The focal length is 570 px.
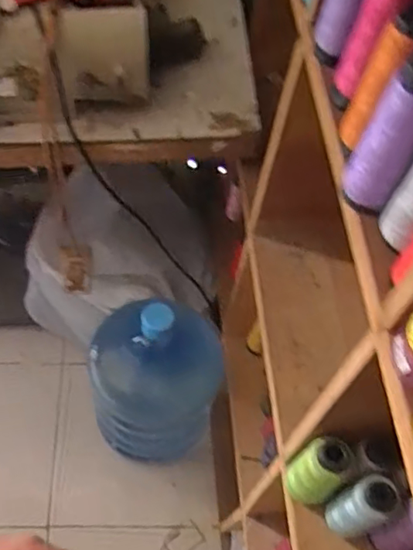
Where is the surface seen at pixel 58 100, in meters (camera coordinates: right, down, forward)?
(-0.217, -0.252, 0.847)

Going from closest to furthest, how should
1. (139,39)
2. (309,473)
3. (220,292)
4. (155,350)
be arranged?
(309,473) < (139,39) < (155,350) < (220,292)

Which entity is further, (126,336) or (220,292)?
(220,292)

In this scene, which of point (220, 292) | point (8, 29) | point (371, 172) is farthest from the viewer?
point (220, 292)

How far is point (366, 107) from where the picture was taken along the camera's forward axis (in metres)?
0.451

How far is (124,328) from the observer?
109.2cm

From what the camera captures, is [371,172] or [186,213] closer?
[371,172]

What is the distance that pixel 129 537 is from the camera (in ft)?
3.939

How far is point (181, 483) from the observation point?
4.100ft

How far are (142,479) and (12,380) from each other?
408mm

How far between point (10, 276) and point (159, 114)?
2.455ft

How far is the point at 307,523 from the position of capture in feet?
2.062

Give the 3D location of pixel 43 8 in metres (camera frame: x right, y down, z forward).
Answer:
(-0.214, -0.345, 0.770)

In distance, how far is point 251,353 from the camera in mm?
1048

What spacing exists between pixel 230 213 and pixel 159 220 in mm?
198

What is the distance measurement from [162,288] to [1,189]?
1.616 feet

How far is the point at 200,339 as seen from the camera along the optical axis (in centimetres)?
106.6

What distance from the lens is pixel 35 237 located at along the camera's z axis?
49.08 inches

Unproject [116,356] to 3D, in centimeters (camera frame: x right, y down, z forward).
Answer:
(-17.6, 15.9, 109.6)

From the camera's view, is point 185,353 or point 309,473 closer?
point 309,473

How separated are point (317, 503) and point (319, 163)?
16.63 inches

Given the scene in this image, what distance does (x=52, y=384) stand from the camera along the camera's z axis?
1.366 metres

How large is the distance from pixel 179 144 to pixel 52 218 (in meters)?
0.471
